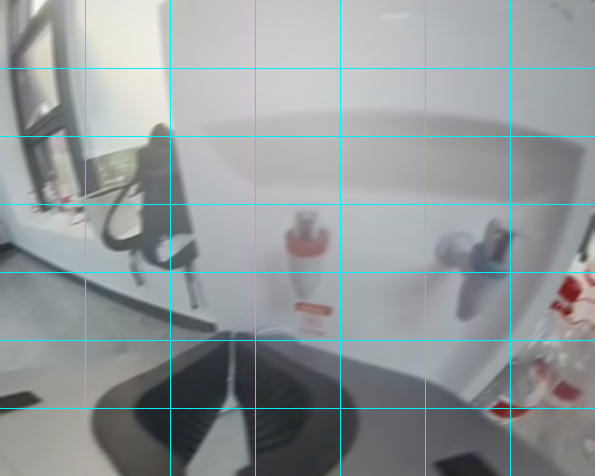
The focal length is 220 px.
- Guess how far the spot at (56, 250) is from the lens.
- The depth is 81.9 cm.
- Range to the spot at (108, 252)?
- Looks like 69.4 cm.
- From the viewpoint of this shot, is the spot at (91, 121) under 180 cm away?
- yes
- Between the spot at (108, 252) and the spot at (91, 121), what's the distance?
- Approximately 82.8 cm.
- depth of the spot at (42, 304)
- It's about 71.4 cm away.
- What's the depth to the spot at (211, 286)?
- Somewhere near 19.7 cm.
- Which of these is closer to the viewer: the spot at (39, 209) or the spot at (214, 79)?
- Should be the spot at (214, 79).
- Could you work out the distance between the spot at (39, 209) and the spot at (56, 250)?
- I get 78.1 cm.
